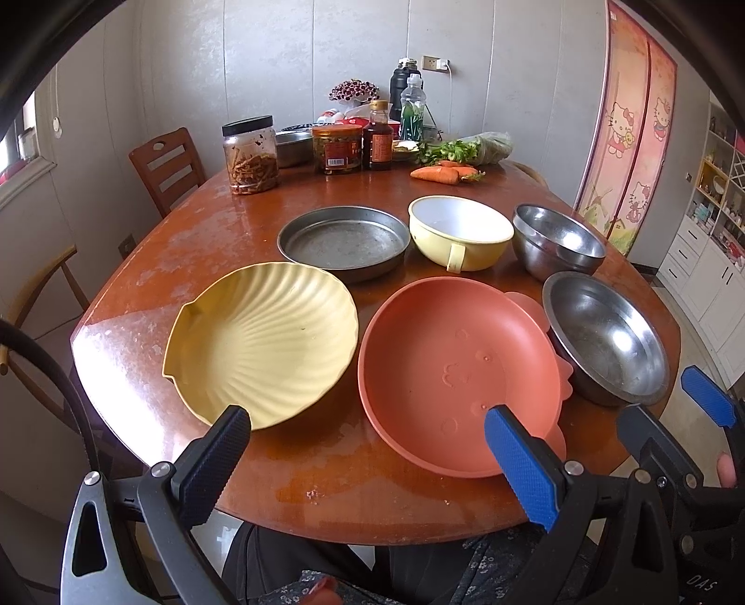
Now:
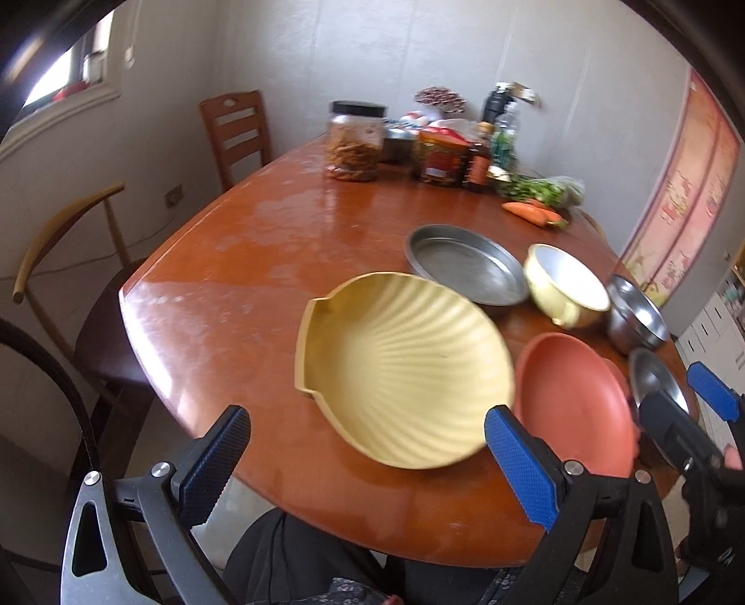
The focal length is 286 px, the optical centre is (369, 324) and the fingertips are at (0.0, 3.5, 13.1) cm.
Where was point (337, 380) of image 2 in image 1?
[206, 371]
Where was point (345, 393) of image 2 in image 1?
[211, 379]
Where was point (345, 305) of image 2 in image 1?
[215, 304]
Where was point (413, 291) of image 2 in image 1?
[275, 276]
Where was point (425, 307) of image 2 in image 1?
[286, 288]
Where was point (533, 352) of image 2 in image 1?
[395, 302]
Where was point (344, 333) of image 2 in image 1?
[214, 329]
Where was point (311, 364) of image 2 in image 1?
[180, 359]
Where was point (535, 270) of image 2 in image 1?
[412, 222]
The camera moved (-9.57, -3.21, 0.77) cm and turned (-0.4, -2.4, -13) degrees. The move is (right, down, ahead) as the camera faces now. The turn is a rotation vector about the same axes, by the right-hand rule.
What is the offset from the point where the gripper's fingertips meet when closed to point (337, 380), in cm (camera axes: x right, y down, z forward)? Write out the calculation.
Same point in image 1: (206, 371)
Lens distortion: too large to triangulate
Depth ~ 18.1 cm
Right of the camera = (x - centre x) * depth / focal length = (337 - 369) * 18.1 / 286 = -2.0 cm
Down from the camera = (y - centre y) * depth / focal length = (380 - 324) * 18.1 / 286 = 3.5 cm
Offset = (right, down, depth) - fingertips = (-2.0, 3.5, 18.1) - (0.0, 3.5, 13.1) = (-2.0, 0.0, 5.0) cm
Would the fingertips close on that exact spot? no
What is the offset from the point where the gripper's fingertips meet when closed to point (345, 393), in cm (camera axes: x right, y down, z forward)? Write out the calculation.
Same point in image 1: (211, 379)
Lens distortion: too large to triangulate
Depth ~ 17.6 cm
Right of the camera = (x - centre x) * depth / focal length = (345 - 369) * 17.6 / 286 = -1.5 cm
Down from the camera = (y - centre y) * depth / focal length = (393 - 324) * 17.6 / 286 = 4.2 cm
Offset = (right, down, depth) - fingertips = (-1.5, 4.2, 17.6) - (0.0, 3.5, 13.1) = (-1.5, 0.7, 4.5) cm
Would the fingertips close on that exact spot? no
